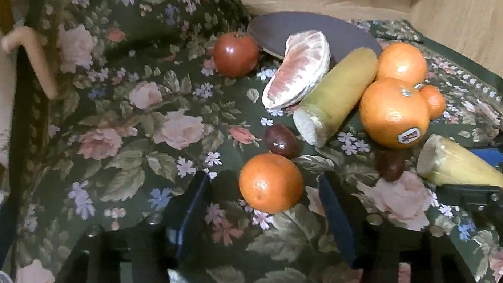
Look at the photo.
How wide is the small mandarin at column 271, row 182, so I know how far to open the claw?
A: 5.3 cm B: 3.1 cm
B
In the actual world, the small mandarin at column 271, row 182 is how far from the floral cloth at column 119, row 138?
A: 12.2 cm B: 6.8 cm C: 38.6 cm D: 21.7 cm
A
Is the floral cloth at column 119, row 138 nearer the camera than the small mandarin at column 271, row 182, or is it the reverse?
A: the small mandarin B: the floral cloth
A
